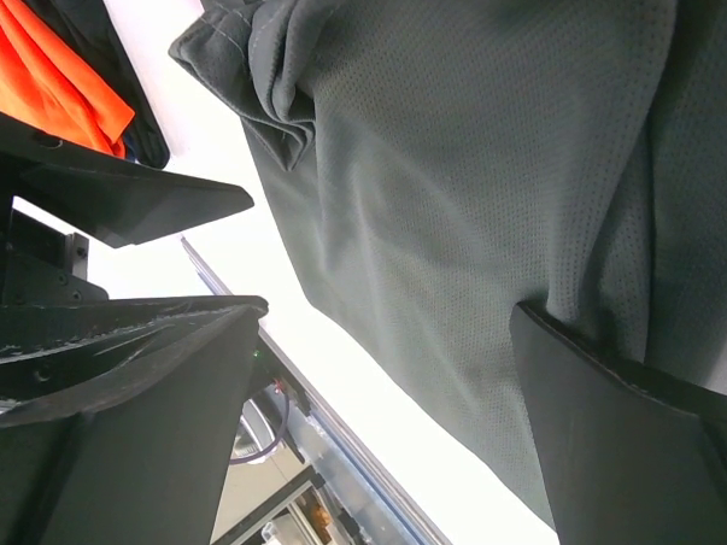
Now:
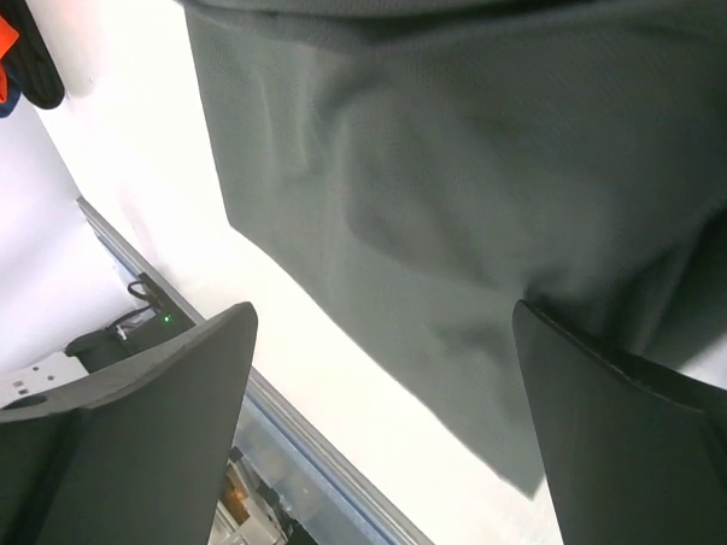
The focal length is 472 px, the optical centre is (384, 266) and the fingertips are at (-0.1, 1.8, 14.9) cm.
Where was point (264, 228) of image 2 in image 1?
[333, 302]
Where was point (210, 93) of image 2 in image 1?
[274, 197]
